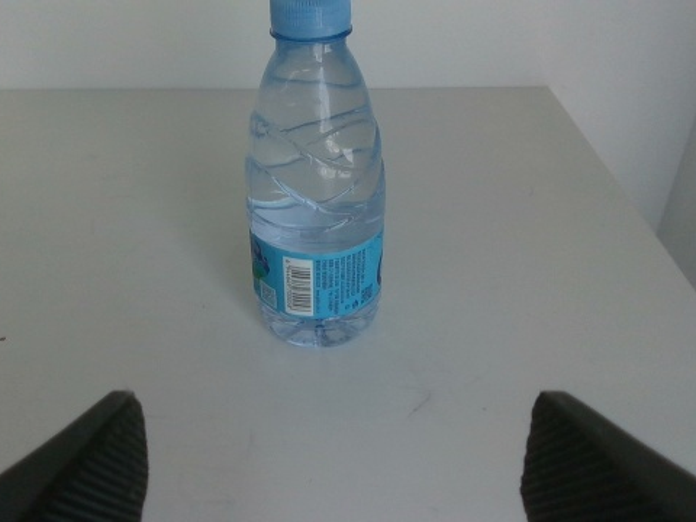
[INFO] point [415, 145] or point [506, 258] in front: Point [506, 258].
[INFO] point [640, 299] camera range: 37 centimeters.
[INFO] depth at point [563, 231]: 43 centimeters.
[INFO] point [640, 283] distance from viewpoint: 39 centimeters.
